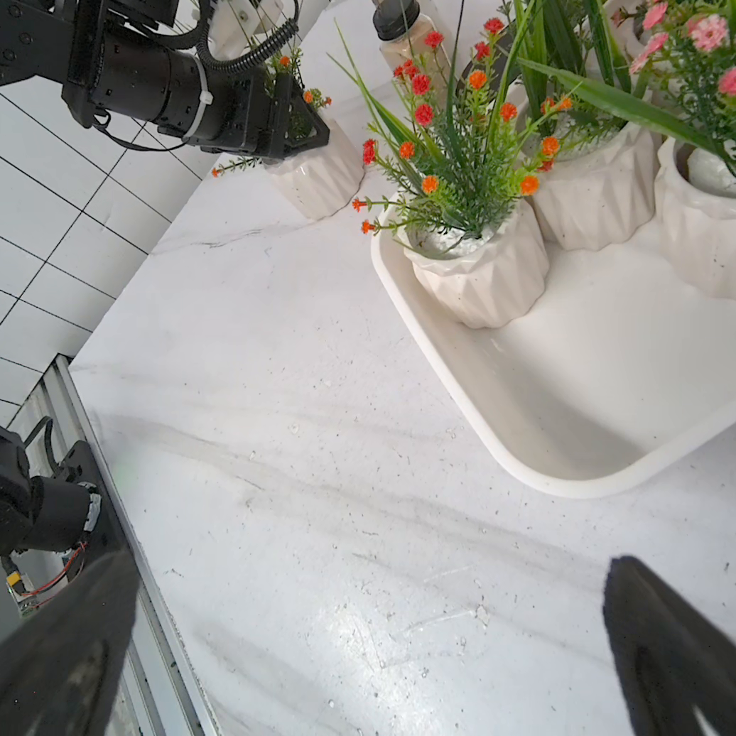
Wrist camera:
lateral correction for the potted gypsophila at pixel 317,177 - 6 centimeters left
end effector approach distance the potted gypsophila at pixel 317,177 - 43 centimeters
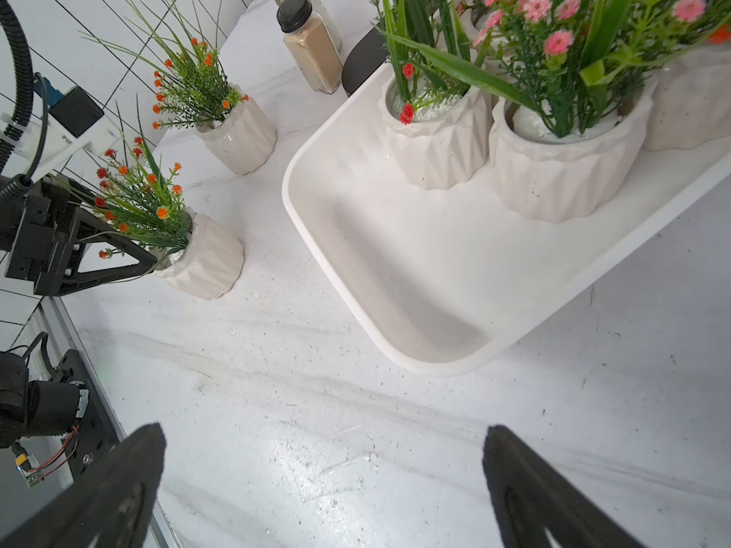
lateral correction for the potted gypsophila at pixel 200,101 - 15 centimeters left
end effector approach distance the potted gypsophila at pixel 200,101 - 36 centimeters
